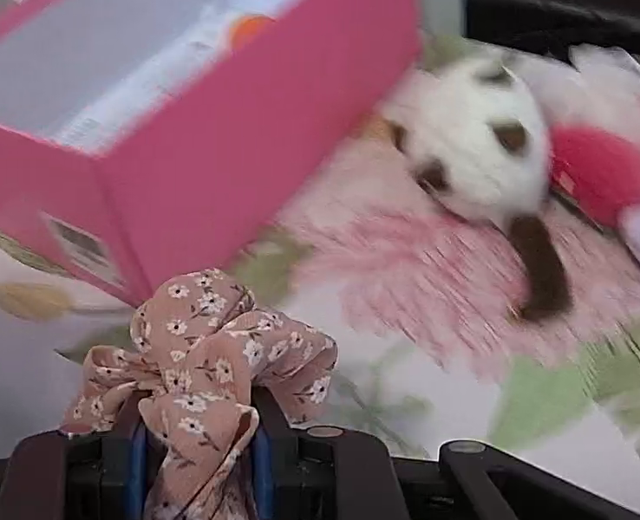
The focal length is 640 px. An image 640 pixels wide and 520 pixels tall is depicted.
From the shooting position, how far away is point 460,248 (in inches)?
12.79

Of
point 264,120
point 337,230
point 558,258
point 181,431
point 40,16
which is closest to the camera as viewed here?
point 181,431

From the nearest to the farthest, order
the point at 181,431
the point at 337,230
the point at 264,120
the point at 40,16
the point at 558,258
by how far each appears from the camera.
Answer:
1. the point at 181,431
2. the point at 558,258
3. the point at 264,120
4. the point at 337,230
5. the point at 40,16

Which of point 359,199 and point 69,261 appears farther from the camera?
point 359,199

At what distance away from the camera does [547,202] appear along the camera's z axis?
339 millimetres

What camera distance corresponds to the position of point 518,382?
268 mm

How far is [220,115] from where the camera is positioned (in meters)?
0.287

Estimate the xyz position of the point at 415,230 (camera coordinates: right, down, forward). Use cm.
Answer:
(5.1, -1.5, 33.8)

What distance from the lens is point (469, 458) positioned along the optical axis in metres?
0.093

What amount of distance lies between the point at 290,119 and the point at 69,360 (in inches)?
6.66

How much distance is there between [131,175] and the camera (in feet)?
0.828

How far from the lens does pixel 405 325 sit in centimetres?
29.6

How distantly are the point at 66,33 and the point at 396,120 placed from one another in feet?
0.786

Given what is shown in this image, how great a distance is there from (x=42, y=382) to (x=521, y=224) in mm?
250

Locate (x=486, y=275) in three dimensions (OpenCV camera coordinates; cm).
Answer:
(8.3, 0.7, 31.1)

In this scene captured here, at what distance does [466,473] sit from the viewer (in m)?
0.088

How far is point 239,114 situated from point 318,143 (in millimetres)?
79

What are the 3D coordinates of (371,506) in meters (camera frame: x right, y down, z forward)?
(0.007, 0.031, 0.078)

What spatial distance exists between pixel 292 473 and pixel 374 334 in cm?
19.8

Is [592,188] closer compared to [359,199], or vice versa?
[592,188]

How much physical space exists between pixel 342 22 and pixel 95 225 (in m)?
0.180

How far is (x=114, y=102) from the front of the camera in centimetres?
46.0
